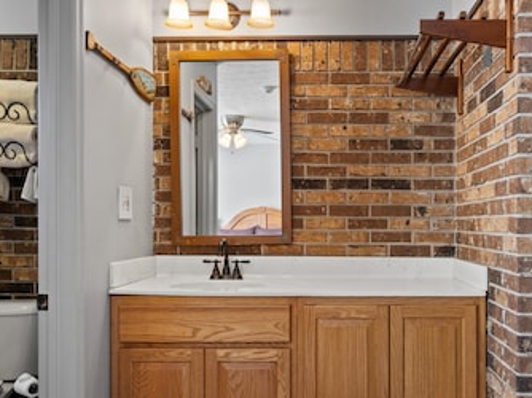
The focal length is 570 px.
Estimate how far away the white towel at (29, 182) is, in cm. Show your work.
Endpoints: (32, 166), (32, 203)
Actual size ≈ 17.2 cm
Size in the image = 203 − 166 = 37 px
Depth = focal length × actual size ÷ size in the image = 570 × 17.2 ÷ 37 = 265.0 cm
